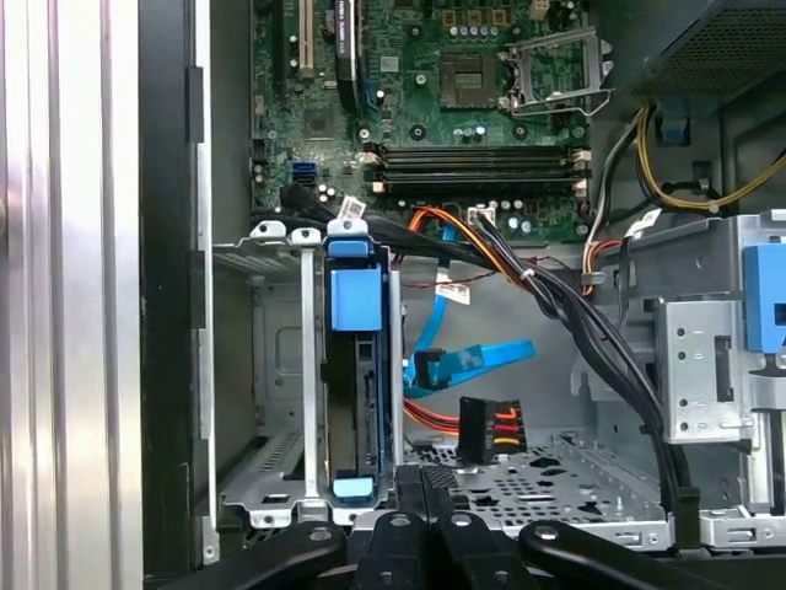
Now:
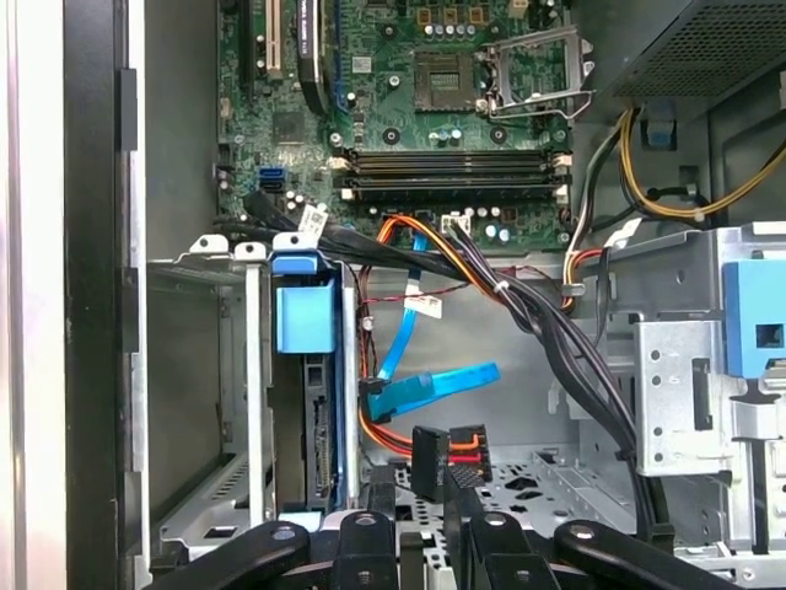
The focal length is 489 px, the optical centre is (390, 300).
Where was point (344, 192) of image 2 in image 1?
[375, 185]
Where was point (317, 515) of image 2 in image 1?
[368, 481]
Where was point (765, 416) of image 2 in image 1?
[782, 388]
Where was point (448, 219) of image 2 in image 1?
[475, 211]
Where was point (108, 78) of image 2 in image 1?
[178, 75]
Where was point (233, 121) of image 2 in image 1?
[267, 117]
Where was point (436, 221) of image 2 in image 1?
[462, 214]
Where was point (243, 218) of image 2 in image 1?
[278, 210]
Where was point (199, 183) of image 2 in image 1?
[237, 177]
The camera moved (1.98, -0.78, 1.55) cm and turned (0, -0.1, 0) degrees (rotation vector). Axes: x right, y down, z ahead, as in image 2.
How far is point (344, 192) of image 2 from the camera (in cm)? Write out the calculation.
In image 1: (375, 185)
Lens distortion: small
Corrected for the turn = (375, 185) rotated by (0, 0.1, 0) degrees = (376, 185)
Parallax in x = 376 - 344 = 32 px
Pixels from centre = 376 - 390 = -14 px
Depth = (focal length · move right - pixels from centre · move ahead) / parallax = (489 · 1.98 - (-14) · 1.55) / 32 = (968.22 - (-21.7)) / 32 = 989.92 / 32 = 30.9 cm
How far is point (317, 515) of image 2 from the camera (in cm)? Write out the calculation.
In image 1: (368, 481)
Lens distortion: small
Corrected for the turn = (368, 481) rotated by (0, 0.1, 0) degrees = (369, 481)
Parallax in x = 369 - 317 = 52 px
Pixels from centre = 369 - 390 = -21 px
Depth = (focal length · move right - pixels from centre · move ahead) / parallax = (489 · 1.98 - (-21) · 1.55) / 52 = (968.22 - (-32.55)) / 52 = 1000.77 / 52 = 19.2 cm
